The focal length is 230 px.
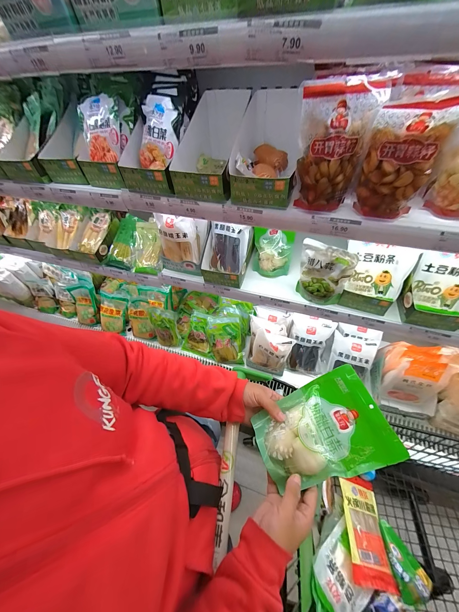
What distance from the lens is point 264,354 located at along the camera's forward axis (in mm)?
939

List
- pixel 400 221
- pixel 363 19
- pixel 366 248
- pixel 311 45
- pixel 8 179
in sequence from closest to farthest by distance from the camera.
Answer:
pixel 363 19
pixel 311 45
pixel 400 221
pixel 366 248
pixel 8 179

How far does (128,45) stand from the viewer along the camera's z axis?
0.394 meters

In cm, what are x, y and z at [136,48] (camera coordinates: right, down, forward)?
(-15.6, -43.1, 38.9)

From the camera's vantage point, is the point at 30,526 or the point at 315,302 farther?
the point at 315,302

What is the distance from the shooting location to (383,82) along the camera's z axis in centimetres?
36.9

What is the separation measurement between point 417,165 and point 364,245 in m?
0.263

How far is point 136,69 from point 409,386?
1.095 m

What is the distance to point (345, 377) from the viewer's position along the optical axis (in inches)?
15.67

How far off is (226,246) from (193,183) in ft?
0.878

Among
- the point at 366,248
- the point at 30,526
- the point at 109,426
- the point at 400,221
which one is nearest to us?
the point at 30,526

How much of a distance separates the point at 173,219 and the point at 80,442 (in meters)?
0.621

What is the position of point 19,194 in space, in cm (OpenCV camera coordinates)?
(-66.8, -35.7, 73.9)

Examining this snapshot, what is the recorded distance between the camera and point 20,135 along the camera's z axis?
2.354 feet

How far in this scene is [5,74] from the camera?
1.495ft

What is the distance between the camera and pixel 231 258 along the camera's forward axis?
0.794 m

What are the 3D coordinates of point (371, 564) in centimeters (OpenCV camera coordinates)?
(36.5, 66.6, 59.7)

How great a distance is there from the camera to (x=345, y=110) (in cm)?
38.6

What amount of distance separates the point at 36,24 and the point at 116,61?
0.511ft

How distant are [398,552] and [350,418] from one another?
624 mm

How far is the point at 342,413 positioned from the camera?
38.9 cm

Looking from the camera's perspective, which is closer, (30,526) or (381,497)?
(30,526)

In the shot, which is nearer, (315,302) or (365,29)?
(365,29)
